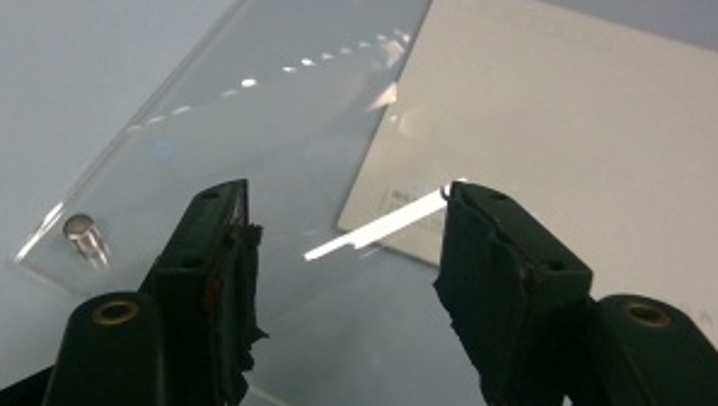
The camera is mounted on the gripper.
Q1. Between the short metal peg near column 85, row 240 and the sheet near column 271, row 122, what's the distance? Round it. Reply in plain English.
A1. Straight-line distance, the short metal peg near column 85, row 240 to the sheet near column 271, row 122: 7 centimetres.

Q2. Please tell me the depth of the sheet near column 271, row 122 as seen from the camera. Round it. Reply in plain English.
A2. From the viewpoint of this photo, the sheet near column 271, row 122 is 18 centimetres away.

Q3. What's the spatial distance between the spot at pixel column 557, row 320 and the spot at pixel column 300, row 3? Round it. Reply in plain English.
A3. From the spot at pixel column 557, row 320 to the spot at pixel column 300, row 3 it is 17 centimetres.

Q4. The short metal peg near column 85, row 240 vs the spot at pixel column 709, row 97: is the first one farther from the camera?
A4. No.

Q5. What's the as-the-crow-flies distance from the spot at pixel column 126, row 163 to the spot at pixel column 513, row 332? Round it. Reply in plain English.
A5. The spot at pixel column 513, row 332 lies at a distance from the spot at pixel column 126, row 163 of about 13 centimetres.

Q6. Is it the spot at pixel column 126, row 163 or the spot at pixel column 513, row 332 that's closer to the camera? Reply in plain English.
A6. Comparing the spot at pixel column 126, row 163 and the spot at pixel column 513, row 332, the smaller distance from the camera belongs to the spot at pixel column 513, row 332.

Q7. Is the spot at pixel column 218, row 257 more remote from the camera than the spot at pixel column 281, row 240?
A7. No.

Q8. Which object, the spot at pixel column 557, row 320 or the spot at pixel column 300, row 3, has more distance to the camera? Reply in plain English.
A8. As for the spot at pixel column 557, row 320 and the spot at pixel column 300, row 3, the farther away is the spot at pixel column 300, row 3.

